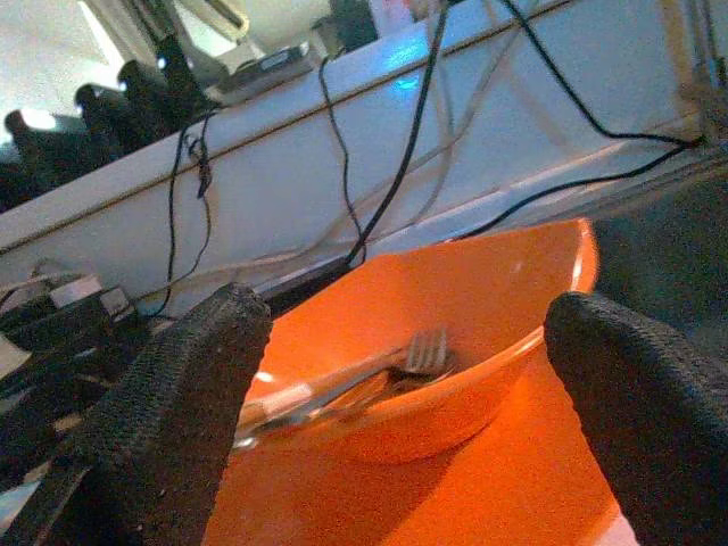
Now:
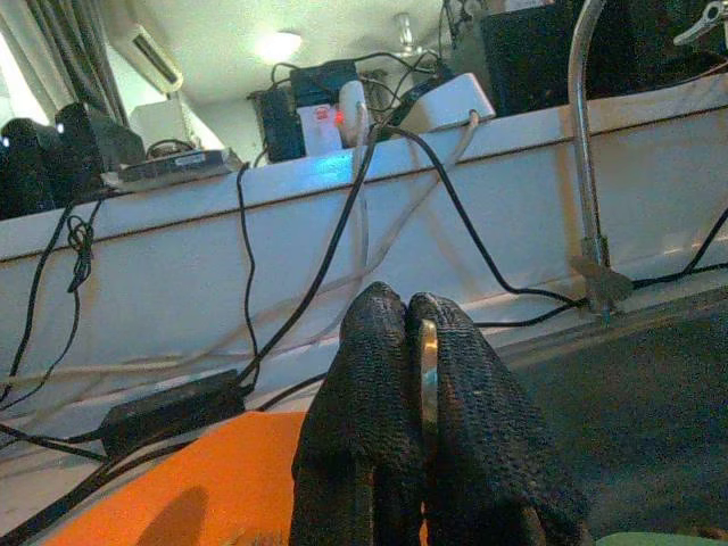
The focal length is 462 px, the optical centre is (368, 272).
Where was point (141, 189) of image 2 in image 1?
[237, 101]
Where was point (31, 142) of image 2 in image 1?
[143, 80]
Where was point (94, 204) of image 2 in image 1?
[202, 123]
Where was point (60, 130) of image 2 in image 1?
[161, 65]
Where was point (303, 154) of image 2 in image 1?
[376, 37]
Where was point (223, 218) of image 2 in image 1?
[312, 118]
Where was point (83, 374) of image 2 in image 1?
[221, 276]
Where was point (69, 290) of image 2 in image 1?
[199, 196]
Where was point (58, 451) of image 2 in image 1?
hidden
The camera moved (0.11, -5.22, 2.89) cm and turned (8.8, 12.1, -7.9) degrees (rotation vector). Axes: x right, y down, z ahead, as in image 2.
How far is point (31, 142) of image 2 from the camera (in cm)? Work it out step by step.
In image 1: (143, 80)
Lens distortion: small
With the camera's turn undone = (143, 80) rotated by (-8.8, -12.1, 7.9) degrees = (53, 103)
Disparity in y = 103 − 142 = -39 px
Pixels from centre = 103 − 272 = -169 px
Depth = (focal length × move down − pixels from centre × move ahead) ÷ disparity = (462 × (-5.22) − (-169) × 2.89) ÷ (-39) = (-2411.64 − (-488.41)) ÷ (-39) = -1923.23 ÷ (-39) = 49.3 cm
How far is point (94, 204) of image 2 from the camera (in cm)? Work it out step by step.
In image 1: (202, 123)
Lens distortion: small
With the camera's turn undone = (202, 123) rotated by (-8.8, -12.1, 7.9) degrees = (111, 158)
Disparity in y = 158 − 204 = -46 px
Pixels from centre = 158 − 272 = -114 px
Depth = (focal length × move down − pixels from centre × move ahead) ÷ disparity = (462 × (-5.22) − (-114) × 2.89) ÷ (-46) = (-2411.64 − (-329.46)) ÷ (-46) = -2082.18 ÷ (-46) = 45.3 cm
